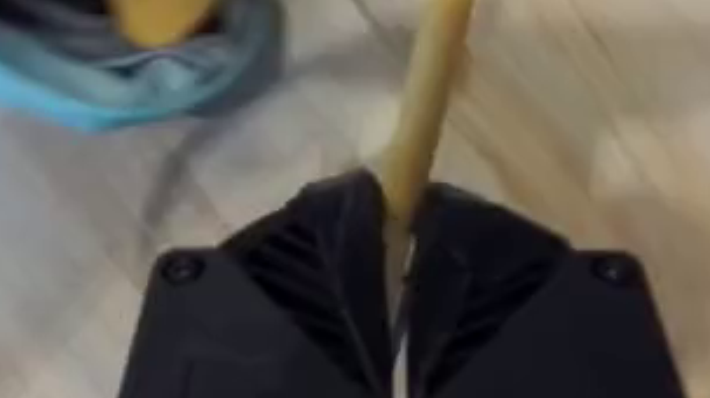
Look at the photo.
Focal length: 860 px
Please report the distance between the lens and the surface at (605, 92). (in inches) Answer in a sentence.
That's 12.5 in.
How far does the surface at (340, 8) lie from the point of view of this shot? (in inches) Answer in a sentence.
It's 12.4 in away.
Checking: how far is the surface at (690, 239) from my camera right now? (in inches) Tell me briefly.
Approximately 12.9 in.
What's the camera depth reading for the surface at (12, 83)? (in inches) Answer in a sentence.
That's 9.6 in.
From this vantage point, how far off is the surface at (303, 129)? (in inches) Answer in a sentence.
The surface at (303, 129) sits about 12.8 in away.
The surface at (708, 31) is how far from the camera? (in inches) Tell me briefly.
About 12.3 in from the camera.
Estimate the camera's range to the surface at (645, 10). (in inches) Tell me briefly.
12.3 in or so.
